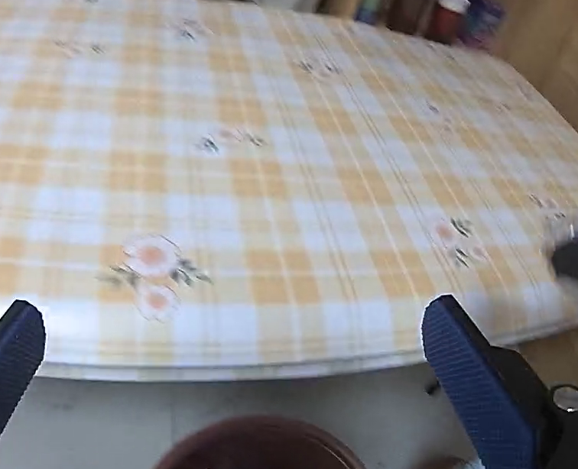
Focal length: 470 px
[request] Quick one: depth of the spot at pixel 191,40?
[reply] 557 mm
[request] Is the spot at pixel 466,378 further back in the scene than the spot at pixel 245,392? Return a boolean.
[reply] false
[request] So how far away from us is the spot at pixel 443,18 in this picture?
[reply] 837 mm
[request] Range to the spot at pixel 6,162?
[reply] 335 mm
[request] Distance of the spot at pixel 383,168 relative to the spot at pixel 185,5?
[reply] 401 mm
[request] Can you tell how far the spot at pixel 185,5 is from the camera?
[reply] 630 mm
